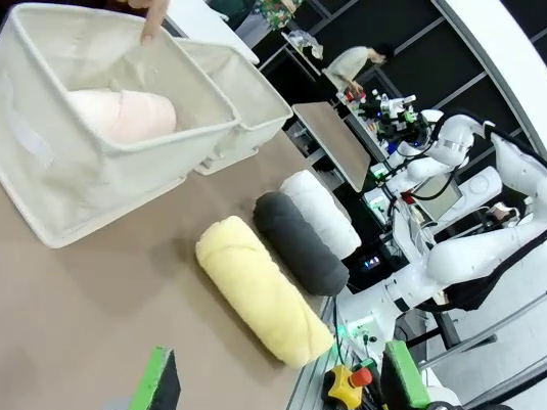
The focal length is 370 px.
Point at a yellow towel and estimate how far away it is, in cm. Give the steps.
Location: (230, 253)
Edges: (210, 227), (313, 360)
Size in the image = sqrt((313 - 210)**2 + (360 - 227)**2) = 168 px
Actual size ~ 21.2 cm
Distance from the camera = focal length * actual size / size in the image = 370 * 21.2 / 168 = 46.7 cm
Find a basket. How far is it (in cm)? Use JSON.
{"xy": [69, 179], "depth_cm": 27.9}
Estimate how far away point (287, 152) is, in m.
0.996
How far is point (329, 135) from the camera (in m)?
2.173
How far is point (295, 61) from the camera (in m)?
3.349
